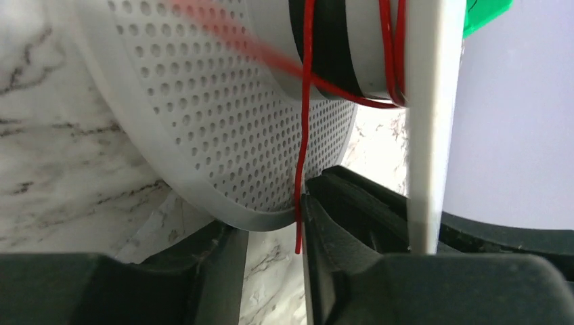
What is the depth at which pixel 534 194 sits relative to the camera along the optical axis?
0.59 m

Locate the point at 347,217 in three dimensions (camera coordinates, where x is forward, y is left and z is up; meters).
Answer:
(0.143, -0.028, -0.025)

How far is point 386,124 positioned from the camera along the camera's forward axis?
1.005ft

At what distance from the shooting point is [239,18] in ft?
0.35

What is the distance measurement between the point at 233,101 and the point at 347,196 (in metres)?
0.07

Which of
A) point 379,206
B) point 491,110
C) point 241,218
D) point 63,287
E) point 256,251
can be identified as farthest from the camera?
point 491,110

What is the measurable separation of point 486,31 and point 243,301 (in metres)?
0.72

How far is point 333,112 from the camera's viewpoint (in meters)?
0.17

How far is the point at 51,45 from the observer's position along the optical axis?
7.8 cm

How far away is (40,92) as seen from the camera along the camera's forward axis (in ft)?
0.26

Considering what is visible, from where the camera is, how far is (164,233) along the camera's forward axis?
0.389 feet

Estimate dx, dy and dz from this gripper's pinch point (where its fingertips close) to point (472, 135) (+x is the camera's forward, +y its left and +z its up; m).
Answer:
(0.491, -0.410, 0.085)

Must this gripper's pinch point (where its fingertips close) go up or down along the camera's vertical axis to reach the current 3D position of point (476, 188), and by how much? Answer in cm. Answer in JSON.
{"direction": "down", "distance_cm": 3.2}

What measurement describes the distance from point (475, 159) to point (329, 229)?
674 millimetres

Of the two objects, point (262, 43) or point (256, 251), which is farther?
point (256, 251)

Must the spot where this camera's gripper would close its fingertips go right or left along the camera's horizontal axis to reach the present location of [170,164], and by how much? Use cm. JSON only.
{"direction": "left", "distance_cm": 2.8}

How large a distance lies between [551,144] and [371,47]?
2.214 feet

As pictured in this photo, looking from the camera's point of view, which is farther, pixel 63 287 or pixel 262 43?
pixel 262 43

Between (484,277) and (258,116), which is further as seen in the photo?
(258,116)

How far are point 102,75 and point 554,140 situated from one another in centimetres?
74.5

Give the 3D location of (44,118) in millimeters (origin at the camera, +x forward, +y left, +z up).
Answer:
(80, 68, 13)

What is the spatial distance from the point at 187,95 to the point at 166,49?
13 mm

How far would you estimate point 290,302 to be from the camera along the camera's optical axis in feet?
0.72

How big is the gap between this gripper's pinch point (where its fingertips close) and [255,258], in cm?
4.4

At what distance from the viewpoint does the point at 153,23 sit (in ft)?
0.25

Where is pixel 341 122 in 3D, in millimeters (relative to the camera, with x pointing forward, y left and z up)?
(187, -33, 28)

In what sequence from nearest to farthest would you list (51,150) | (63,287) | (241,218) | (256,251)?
(63,287), (51,150), (241,218), (256,251)
